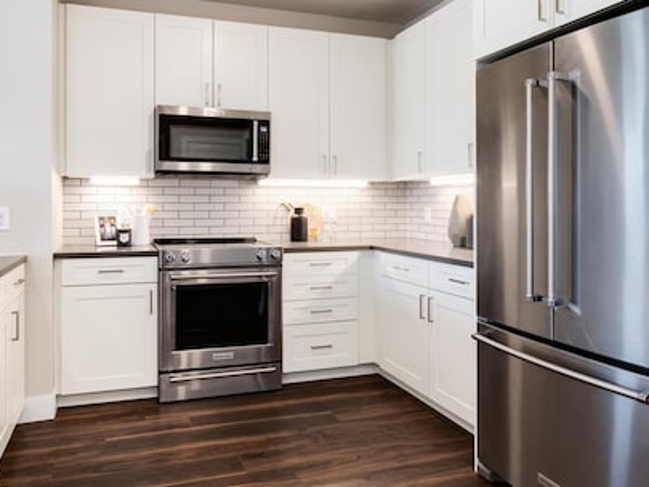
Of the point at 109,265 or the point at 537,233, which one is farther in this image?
the point at 109,265

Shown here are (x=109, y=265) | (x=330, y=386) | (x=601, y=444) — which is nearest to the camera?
(x=601, y=444)

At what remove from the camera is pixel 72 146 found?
3.08 metres

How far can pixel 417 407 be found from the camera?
3.17m

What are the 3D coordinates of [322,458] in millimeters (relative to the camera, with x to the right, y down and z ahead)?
(-17, 1016, 2491)

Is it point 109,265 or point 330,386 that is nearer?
point 109,265

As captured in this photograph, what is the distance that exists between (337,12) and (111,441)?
341cm

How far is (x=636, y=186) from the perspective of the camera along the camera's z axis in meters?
1.63

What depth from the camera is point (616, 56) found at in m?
1.66

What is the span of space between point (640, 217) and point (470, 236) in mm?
1729

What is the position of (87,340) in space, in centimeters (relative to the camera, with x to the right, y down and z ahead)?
(-141, 58, 295)

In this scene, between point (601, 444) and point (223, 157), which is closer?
point (601, 444)

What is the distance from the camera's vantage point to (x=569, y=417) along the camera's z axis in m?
1.91

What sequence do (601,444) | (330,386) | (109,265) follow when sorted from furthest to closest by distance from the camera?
(330,386), (109,265), (601,444)

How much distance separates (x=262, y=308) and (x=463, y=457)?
1436 millimetres

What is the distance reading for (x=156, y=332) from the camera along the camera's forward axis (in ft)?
10.1

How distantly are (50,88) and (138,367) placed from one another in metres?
1.71

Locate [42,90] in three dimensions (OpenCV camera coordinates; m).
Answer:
(-1.57, -0.85, 2.65)

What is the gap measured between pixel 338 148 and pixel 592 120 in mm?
2257

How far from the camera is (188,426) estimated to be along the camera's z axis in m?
2.78

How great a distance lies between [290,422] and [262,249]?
1.04m

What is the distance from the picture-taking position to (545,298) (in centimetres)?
195

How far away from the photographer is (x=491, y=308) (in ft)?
7.44
